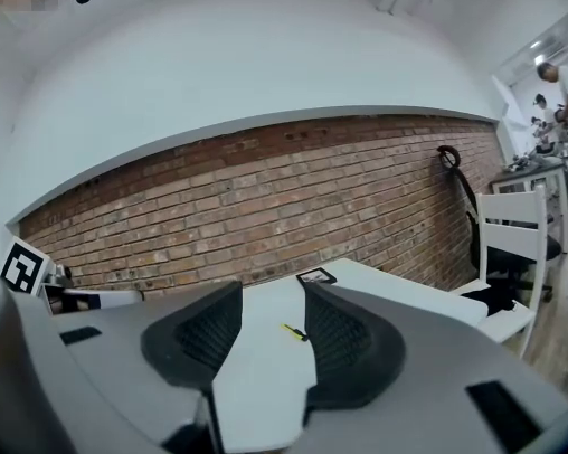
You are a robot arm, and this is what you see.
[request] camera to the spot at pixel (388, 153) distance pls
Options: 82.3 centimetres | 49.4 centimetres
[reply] 82.3 centimetres
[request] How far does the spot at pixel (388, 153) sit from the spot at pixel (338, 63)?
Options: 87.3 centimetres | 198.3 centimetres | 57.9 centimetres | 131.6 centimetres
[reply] 57.9 centimetres
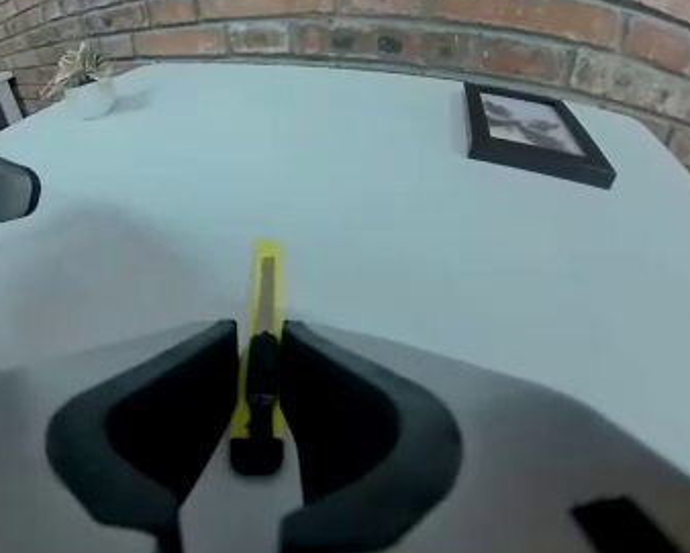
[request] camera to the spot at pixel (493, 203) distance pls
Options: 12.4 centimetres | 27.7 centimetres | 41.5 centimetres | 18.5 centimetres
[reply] 18.5 centimetres
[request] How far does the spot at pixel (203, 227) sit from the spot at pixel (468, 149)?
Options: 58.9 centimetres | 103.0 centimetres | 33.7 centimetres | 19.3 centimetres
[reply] 19.3 centimetres
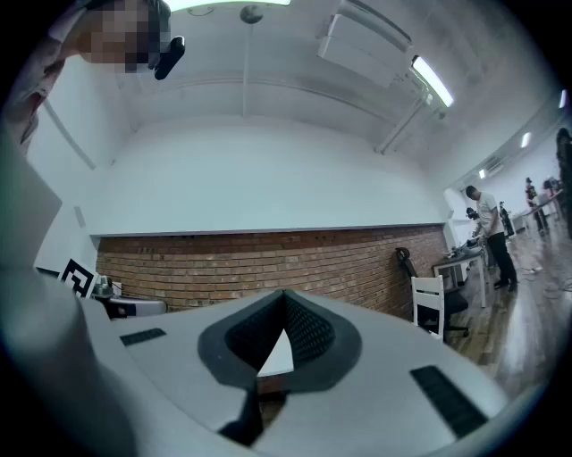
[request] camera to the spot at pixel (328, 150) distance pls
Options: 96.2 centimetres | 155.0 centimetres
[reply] 155.0 centimetres
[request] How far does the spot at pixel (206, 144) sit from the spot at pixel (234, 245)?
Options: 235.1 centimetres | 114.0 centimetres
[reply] 114.0 centimetres
